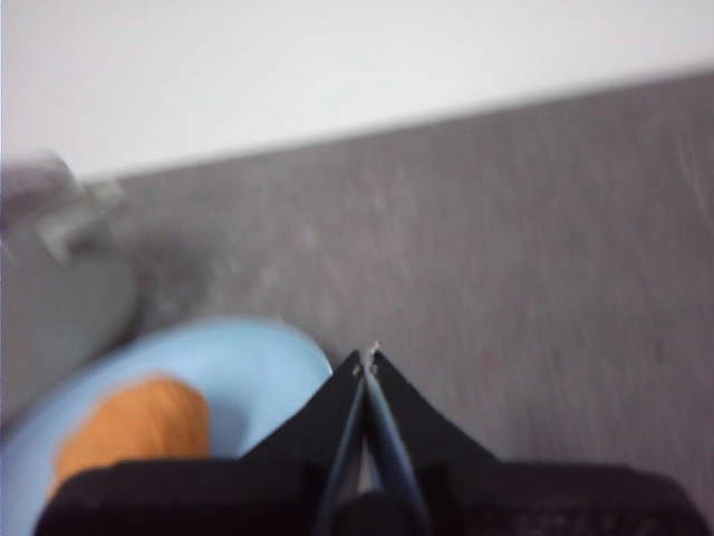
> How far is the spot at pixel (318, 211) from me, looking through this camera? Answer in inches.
20.9 inches
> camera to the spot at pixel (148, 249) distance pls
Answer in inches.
21.4 inches
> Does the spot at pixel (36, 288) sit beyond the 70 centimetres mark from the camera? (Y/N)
N
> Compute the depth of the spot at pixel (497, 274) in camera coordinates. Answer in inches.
14.3 inches
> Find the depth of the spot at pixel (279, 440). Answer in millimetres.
85 millimetres
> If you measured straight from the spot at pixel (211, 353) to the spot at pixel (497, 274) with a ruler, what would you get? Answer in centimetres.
20.8 centimetres
